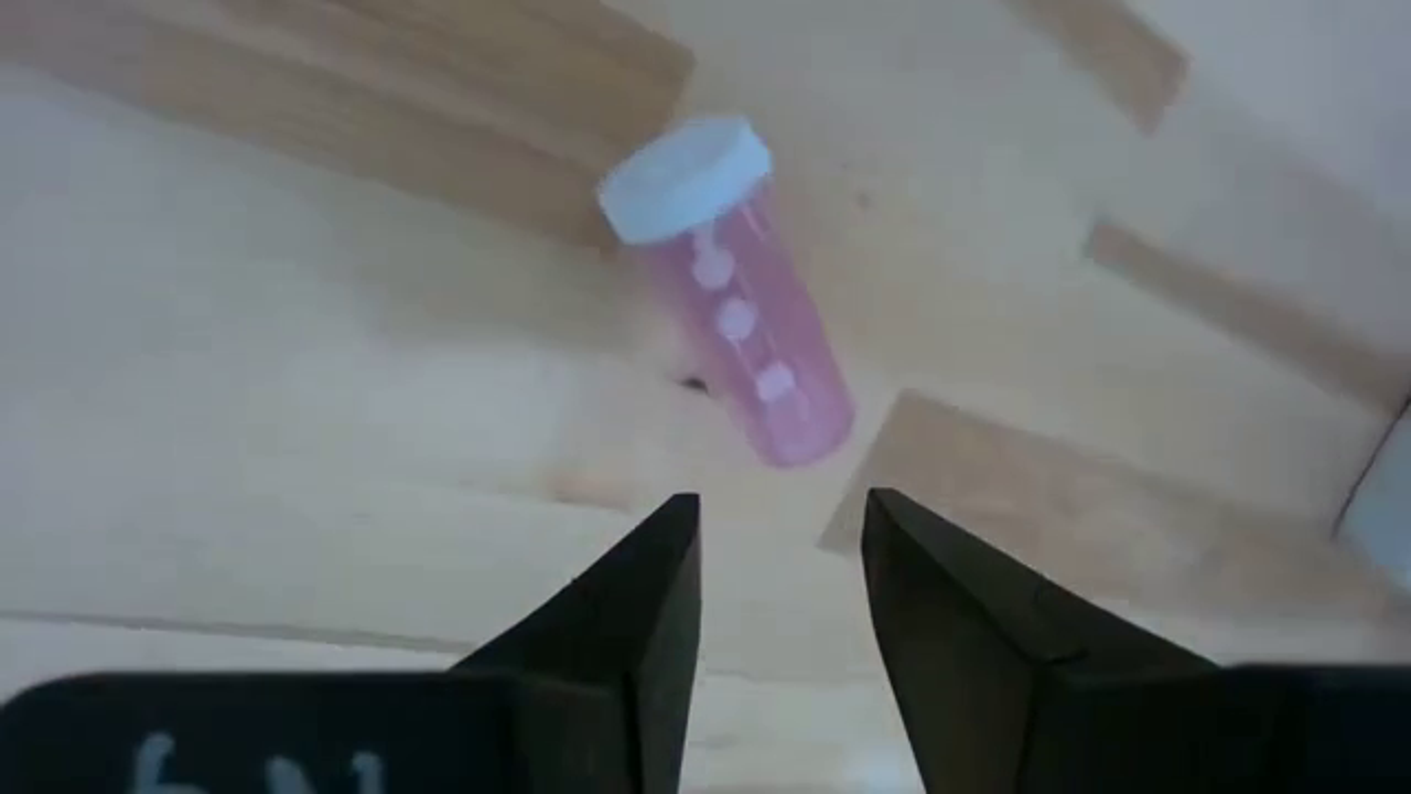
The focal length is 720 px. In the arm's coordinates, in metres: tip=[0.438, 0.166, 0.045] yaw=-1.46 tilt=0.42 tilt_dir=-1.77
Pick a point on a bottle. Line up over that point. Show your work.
Bottle: at (739, 331)
Where the gripper would land: (679, 395)
Error right in the picture ≈ 0.010 m
Error up in the picture ≈ 0.015 m
Picture right, in the arm's axes = (cos(yaw), sin(yaw)) = (cos(-1.46), sin(-1.46)) = (0.111, -0.994)
Picture up, in the arm's axes = (-sin(yaw), cos(yaw)) = (0.994, 0.111)
Move = error right · picture right + error up · picture up = 0.010 · (0.111, -0.994) + 0.015 · (0.994, 0.111) = (0.016, -0.008) m
Target = tip + move = (0.438, 0.166) + (0.016, -0.008) = (0.454, 0.158) m
Length of the move = √(0.016² + (-0.008)²) = 0.018 m
Lined up to begin with (within 0.02 m)? 0.018 < 0.02, so yes
